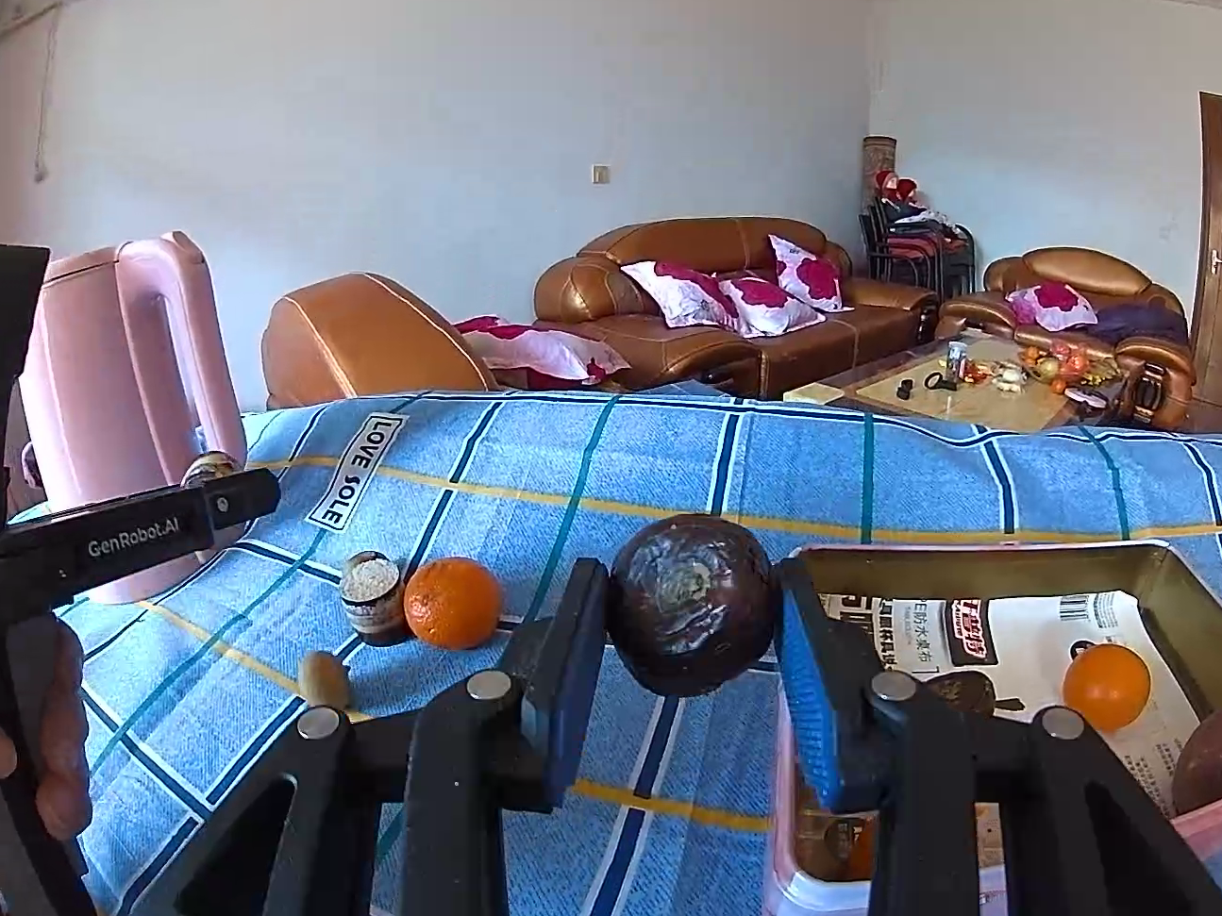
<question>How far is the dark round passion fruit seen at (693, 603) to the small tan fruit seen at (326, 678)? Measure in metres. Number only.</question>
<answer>0.188</answer>
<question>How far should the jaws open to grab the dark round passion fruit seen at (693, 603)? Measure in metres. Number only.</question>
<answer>0.035</answer>
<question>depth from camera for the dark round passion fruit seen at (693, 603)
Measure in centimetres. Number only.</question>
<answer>10.3</answer>
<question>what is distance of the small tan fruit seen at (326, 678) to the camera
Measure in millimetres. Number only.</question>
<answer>190</answer>
